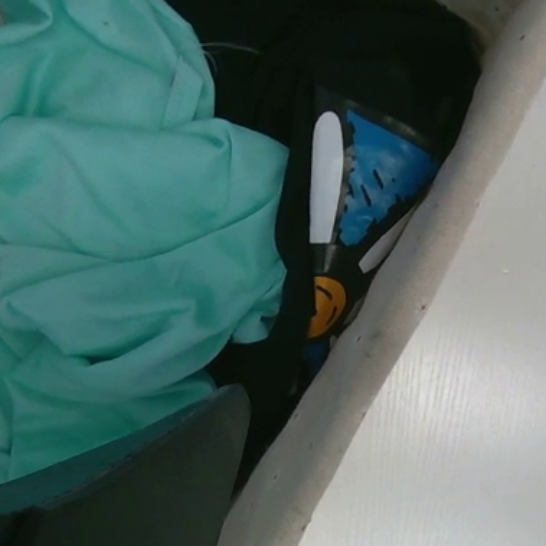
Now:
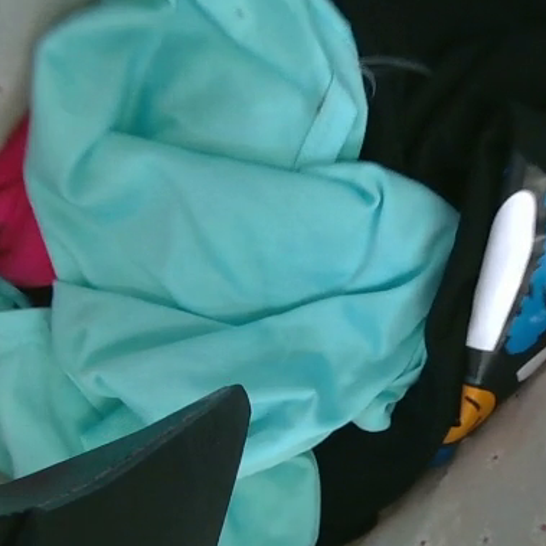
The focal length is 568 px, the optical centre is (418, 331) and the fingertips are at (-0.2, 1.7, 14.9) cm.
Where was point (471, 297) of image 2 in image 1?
[308, 206]
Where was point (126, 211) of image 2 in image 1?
[27, 174]
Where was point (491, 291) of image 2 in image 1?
[319, 195]
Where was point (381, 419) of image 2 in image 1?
[258, 331]
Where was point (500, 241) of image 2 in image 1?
[318, 154]
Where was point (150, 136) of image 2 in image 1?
[43, 116]
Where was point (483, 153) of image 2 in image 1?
[299, 96]
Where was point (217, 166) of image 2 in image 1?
[96, 131]
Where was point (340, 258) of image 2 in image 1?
[207, 199]
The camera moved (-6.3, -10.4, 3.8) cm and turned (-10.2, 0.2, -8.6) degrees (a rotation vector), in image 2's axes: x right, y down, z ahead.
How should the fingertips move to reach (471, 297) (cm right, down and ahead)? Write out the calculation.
Match in image 1: (308, 206)
Lens distortion: small
Without the rotation = (308, 206) rotated by (10.2, -0.2, 8.6) degrees = (328, 78)
Parallax in y = 78 - 297 = -219 px
Pixels from centre = 78 - 331 = -253 px
Depth = (focal length · move down - pixels from centre · move ahead) / parallax = (568 · (-10.4) - (-253) · 3.8) / (-219) = (-5907.2 - (-961.4)) / (-219) = -4945.8 / (-219) = 22.6 cm
Right of the camera = (x - centre x) · depth / focal length = (471 - 418) · 22.6 / 568 = 2.1 cm
Down from the camera = (y - centre y) · depth / focal length = (297 - 331) · 22.6 / 568 = -1.4 cm
Offset = (right, down, depth) - fingertips = (2.1, -1.4, 22.6) - (-0.2, 1.7, 14.9) = (2.3, -3.1, 7.7) cm
Between the fingers? no
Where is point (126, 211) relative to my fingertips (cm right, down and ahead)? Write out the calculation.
Match in image 1: (27, 174)
Lens distortion: small
Without the rotation = (27, 174) rotated by (10.2, -0.2, 8.6) degrees = (31, -6)
Parallax in y = -6 - 211 = -217 px
Pixels from centre = -6 - 331 = -337 px
Depth = (focal length · move down - pixels from centre · move ahead) / parallax = (568 · (-10.4) - (-337) · 3.8) / (-217) = (-5907.2 - (-1280.6)) / (-217) = -4626.6 / (-217) = 21.3 cm
Right of the camera ≈ -11.1 cm
Down from the camera ≈ -4.6 cm
Offset = (right, down, depth) - fingertips = (-11.1, -4.6, 21.3) - (-0.2, 1.7, 14.9) = (-10.9, -6.3, 6.4) cm
Between the fingers? no
